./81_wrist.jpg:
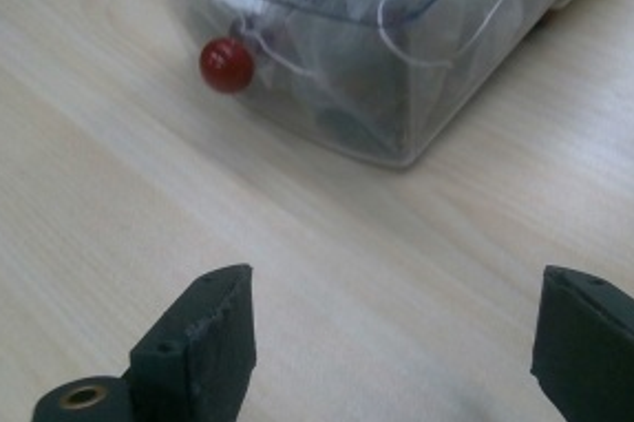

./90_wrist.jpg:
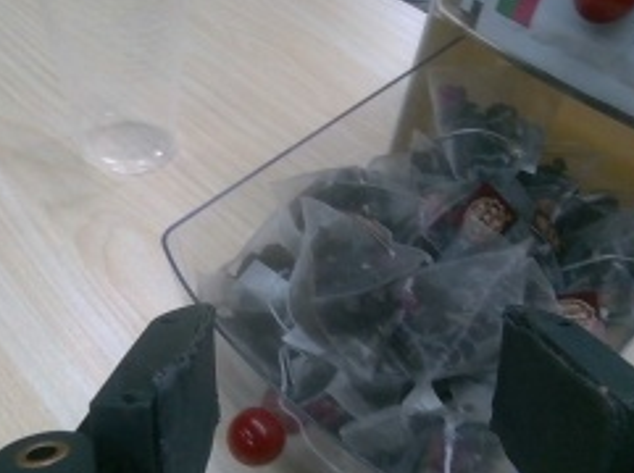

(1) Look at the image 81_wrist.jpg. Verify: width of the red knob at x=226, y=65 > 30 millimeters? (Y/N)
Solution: N.
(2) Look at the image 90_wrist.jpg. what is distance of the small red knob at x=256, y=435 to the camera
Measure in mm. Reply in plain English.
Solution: Roughly 165 millimeters.
